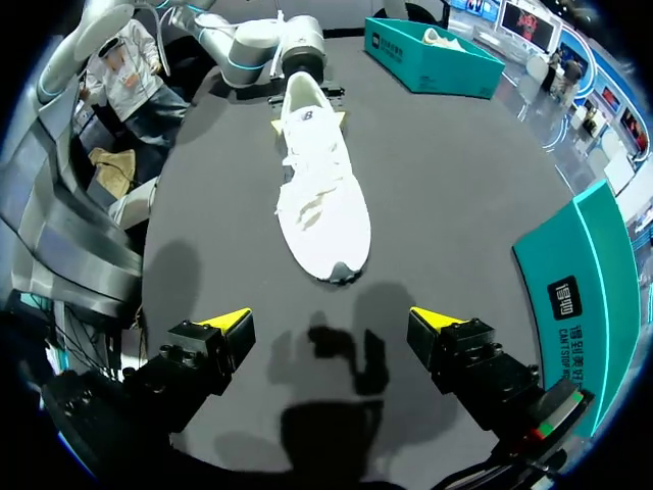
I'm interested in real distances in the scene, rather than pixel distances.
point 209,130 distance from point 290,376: 51.8 cm.
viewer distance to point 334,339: 22.7 cm.
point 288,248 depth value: 27.7 cm.
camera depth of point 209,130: 41.1 cm.
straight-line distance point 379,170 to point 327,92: 16.7 cm.
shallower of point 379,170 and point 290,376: Point 290,376.
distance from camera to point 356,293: 24.7 cm.
